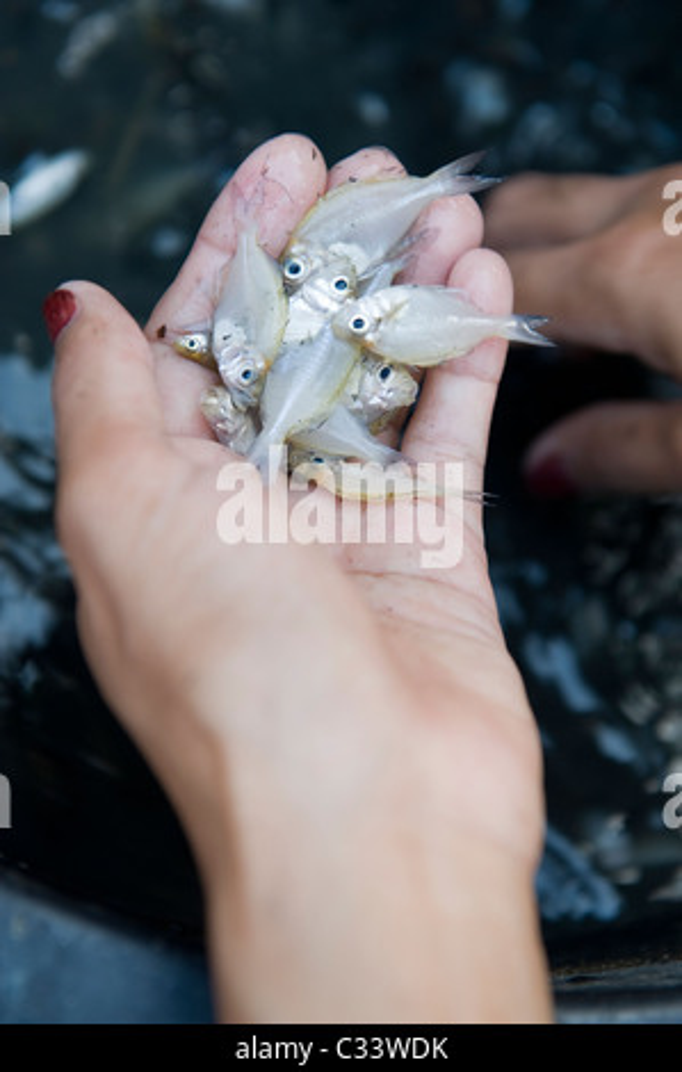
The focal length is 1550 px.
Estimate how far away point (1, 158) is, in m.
0.43
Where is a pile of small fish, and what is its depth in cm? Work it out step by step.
Pixel: (336, 329)
Edges: (231, 448), (477, 156)
Size in pixels = √((477 − 231)² + (448 − 156)²) = 382 px
Physical size ≈ 8.5 cm
Distance = focal length × physical size ÷ size in pixels = 1550 × 8.5 ÷ 382 = 34.5 cm
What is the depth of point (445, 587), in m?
0.31
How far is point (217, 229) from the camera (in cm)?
35.3
